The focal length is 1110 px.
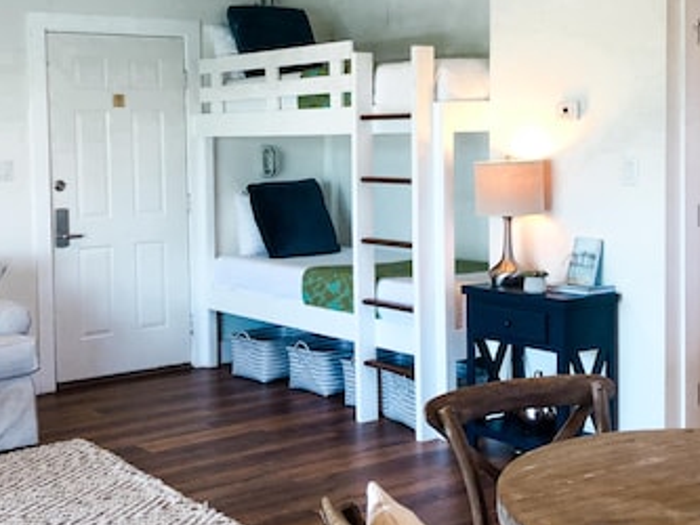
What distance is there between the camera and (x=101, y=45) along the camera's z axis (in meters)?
6.06

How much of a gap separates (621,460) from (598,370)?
2435 mm

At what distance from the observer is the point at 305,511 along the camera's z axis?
4.13 m

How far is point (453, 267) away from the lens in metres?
4.99

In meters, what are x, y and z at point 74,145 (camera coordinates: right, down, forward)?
(-1.52, -0.64, 6.00)

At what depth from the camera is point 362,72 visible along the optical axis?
17.2 feet

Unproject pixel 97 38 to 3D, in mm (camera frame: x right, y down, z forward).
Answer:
(-1398, -1242, 6033)

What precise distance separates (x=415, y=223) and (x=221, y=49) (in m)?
2.09

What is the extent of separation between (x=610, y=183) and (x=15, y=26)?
10.4ft

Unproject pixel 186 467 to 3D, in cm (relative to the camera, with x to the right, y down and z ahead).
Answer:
(-69, 86, 465)

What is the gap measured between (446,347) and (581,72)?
132 centimetres

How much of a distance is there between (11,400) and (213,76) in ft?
7.73

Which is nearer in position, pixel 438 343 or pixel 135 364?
pixel 438 343

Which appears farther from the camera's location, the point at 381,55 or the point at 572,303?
the point at 381,55

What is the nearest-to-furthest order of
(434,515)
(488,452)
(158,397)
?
(434,515) → (488,452) → (158,397)

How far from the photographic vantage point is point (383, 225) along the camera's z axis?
6.94 meters

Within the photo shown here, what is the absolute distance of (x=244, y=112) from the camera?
19.9 feet

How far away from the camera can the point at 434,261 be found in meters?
4.98

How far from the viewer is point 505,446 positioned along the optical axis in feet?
16.1

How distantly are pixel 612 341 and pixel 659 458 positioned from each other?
242cm

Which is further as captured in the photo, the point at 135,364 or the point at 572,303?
the point at 135,364

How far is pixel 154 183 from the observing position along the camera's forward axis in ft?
20.8

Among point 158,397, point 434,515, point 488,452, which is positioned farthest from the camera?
point 158,397
